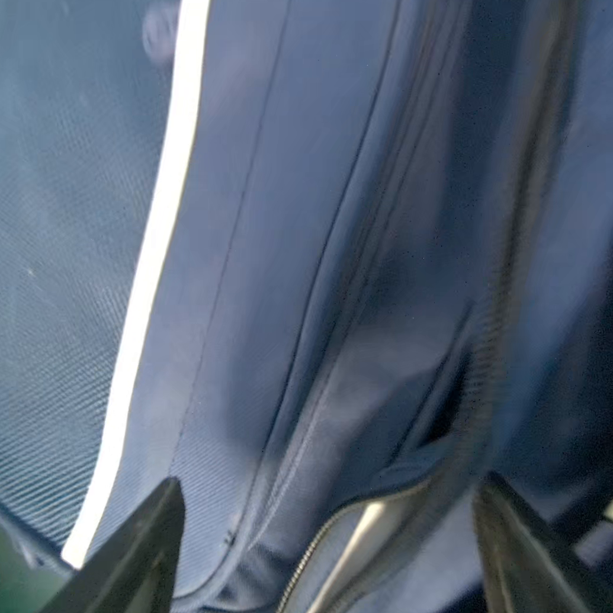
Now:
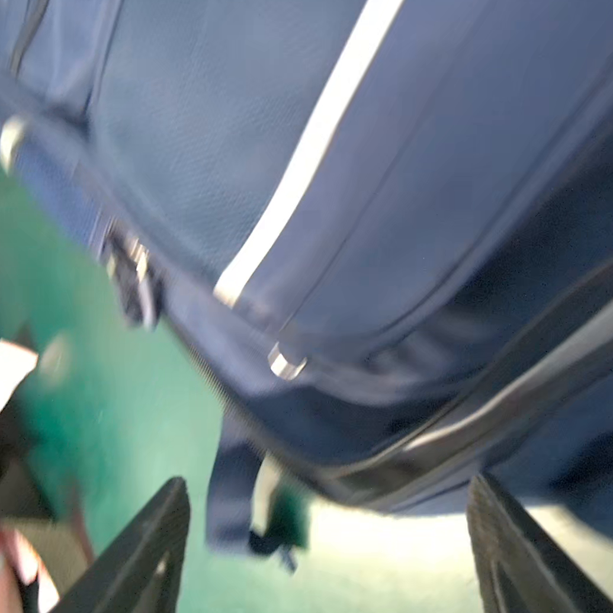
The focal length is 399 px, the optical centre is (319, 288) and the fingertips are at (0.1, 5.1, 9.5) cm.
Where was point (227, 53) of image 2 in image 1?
[34, 340]
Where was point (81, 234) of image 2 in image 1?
out of view
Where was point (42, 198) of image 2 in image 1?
out of view
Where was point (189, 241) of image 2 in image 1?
[32, 515]
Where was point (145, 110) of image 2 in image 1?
out of view
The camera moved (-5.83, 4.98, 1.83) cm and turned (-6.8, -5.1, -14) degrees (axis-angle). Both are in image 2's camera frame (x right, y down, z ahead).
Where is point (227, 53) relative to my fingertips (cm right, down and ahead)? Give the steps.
Match in image 1: (34, 340)
Lens distortion: small, but non-square pixels can throw off triangulation
Depth ≈ 13.2 cm
Right of the camera ≈ -3.0 cm
Down from the camera ≈ -7.3 cm
From the fingertips = (right, down, depth) - fingertips = (-3.0, -7.3, 13.2) - (0.1, 5.1, 9.5) = (-3.1, -12.4, 3.7) cm
Would closing now pinch that exact spot? no
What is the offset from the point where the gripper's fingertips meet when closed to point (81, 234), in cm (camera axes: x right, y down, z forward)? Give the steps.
Match in image 1: out of view, so can't triangulate
Depth ≈ 21.1 cm
Right of the camera ≈ -12.6 cm
Down from the camera ≈ -2.7 cm
From the fingertips = (right, down, depth) - fingertips = (-12.6, -2.7, 21.1) - (0.1, 5.1, 9.5) = (-12.7, -7.8, 11.6) cm
Would closing now pinch that exact spot? no
